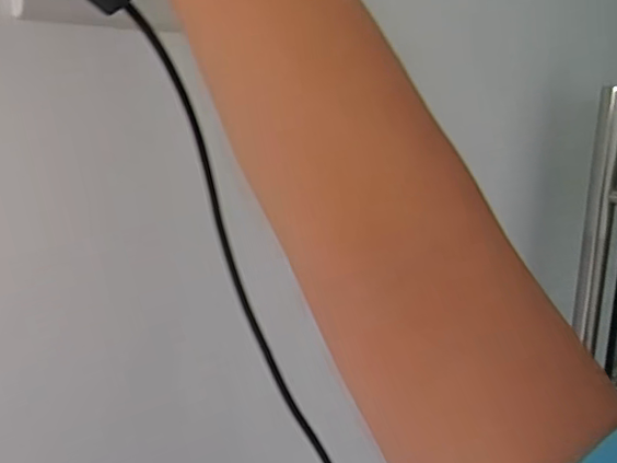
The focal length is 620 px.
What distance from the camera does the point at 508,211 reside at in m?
1.085

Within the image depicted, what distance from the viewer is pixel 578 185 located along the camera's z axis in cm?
89.6

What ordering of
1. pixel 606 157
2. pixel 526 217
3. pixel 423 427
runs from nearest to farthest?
pixel 423 427 → pixel 606 157 → pixel 526 217

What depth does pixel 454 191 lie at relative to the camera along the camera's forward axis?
248 mm

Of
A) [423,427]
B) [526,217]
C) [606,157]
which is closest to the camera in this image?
[423,427]

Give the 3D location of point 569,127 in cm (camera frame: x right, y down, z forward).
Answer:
(38.8, -15.5, 89.8)

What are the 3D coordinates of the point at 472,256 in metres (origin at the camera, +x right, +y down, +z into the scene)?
(0.065, 0.010, 0.245)

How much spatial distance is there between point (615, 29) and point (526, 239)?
394 mm

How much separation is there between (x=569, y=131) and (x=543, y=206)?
148 mm

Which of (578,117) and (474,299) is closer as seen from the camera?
(474,299)

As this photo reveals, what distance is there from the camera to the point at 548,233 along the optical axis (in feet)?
3.330

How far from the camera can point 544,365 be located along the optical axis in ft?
0.741

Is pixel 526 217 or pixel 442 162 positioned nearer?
pixel 442 162

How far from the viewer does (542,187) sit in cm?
98.8

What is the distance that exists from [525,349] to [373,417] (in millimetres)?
65

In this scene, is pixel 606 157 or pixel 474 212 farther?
pixel 606 157

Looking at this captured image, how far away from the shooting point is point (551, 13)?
2.974ft

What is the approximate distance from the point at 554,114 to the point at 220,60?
79.7cm

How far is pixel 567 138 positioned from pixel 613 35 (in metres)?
0.164

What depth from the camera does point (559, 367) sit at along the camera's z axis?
224mm

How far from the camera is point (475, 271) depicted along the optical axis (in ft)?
0.796

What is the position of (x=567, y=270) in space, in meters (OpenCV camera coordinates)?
(0.430, 0.066, 1.008)

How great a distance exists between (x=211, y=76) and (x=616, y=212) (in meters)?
0.756
